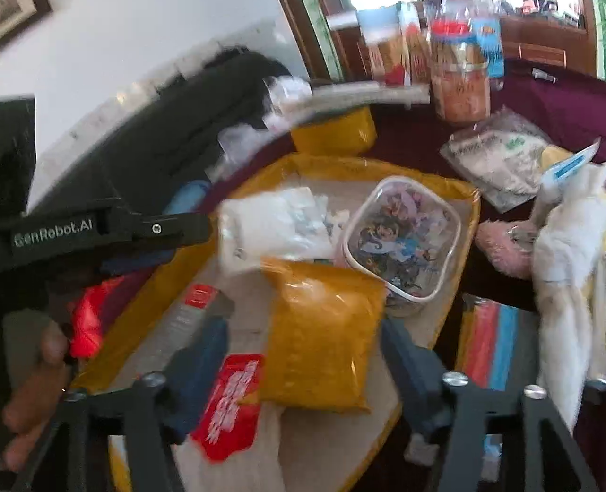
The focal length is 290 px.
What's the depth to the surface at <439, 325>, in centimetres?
Somewhere near 12.7 centimetres.
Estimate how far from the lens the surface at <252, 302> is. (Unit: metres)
0.213 metres.
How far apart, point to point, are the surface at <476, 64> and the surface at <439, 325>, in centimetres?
roughly 32.0 centimetres
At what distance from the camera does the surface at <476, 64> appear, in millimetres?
252 millimetres or so.
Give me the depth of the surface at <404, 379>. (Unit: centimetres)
It's 8.0 centimetres away.
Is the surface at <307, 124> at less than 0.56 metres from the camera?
yes
